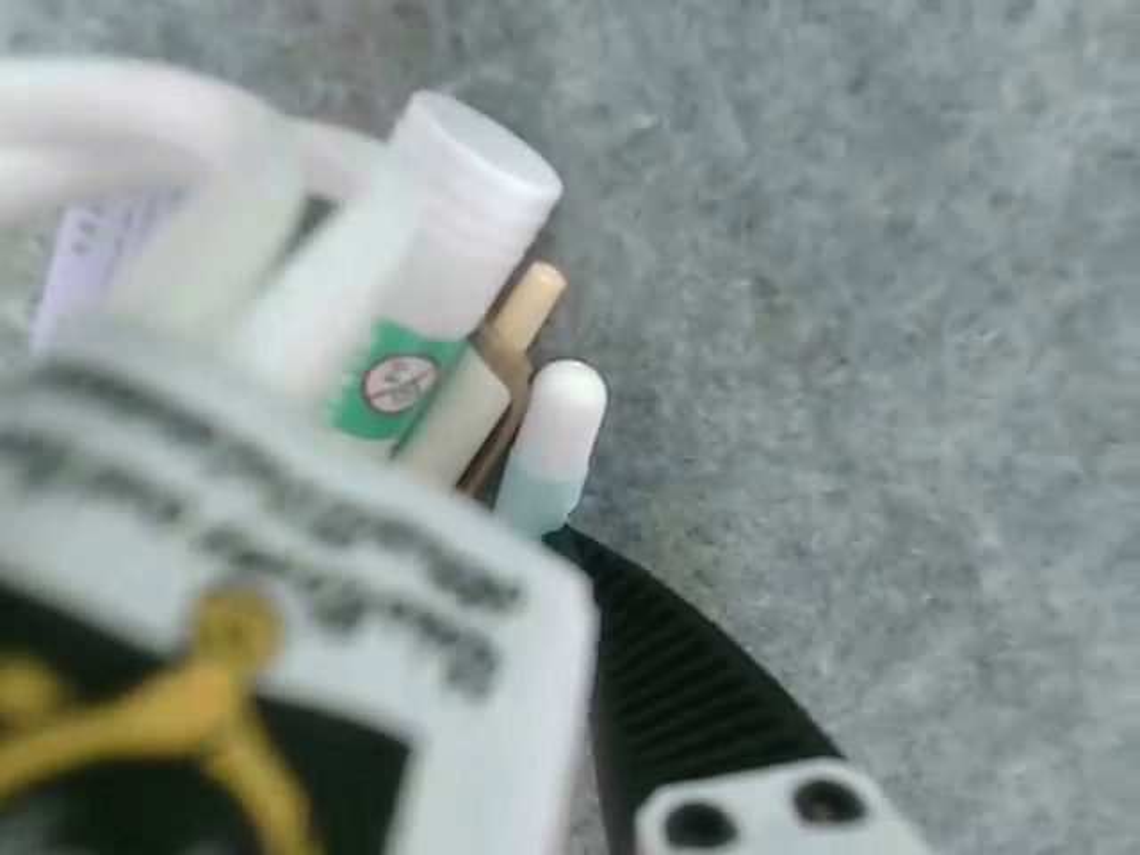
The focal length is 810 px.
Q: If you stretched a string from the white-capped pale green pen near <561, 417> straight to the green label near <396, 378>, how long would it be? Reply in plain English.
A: Straight-line distance, the white-capped pale green pen near <561, 417> to the green label near <396, 378>: 0.9 inches.
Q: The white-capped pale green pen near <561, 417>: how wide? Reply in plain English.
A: To fit around the white-capped pale green pen near <561, 417>, the fingers should spread 0.4 inches.
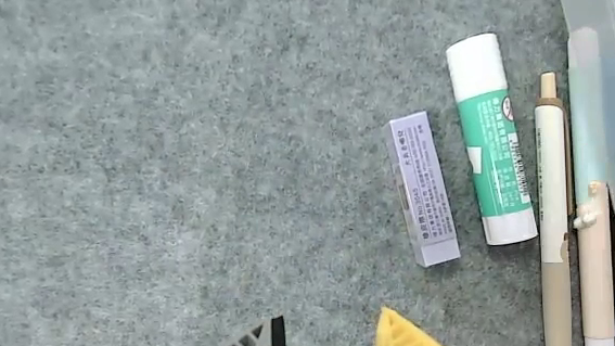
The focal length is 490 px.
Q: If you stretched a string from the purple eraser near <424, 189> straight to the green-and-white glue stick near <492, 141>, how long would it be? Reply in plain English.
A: Straight-line distance, the purple eraser near <424, 189> to the green-and-white glue stick near <492, 141>: 1.2 inches.
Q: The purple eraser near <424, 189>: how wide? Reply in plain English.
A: To fit around the purple eraser near <424, 189>, the fingers should spread 0.7 inches.
